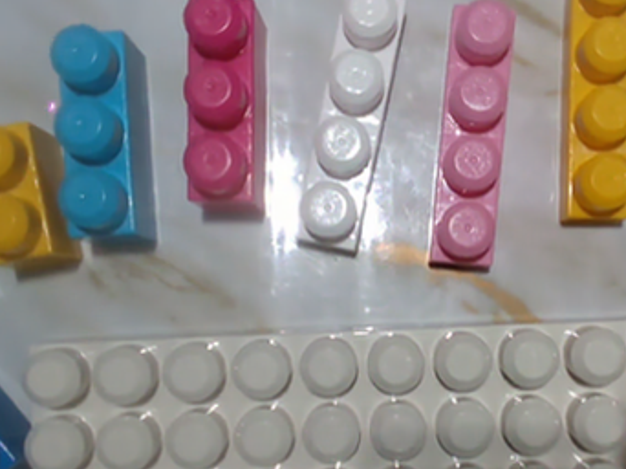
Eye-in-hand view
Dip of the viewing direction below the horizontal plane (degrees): 82
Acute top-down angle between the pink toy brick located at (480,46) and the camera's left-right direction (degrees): 84
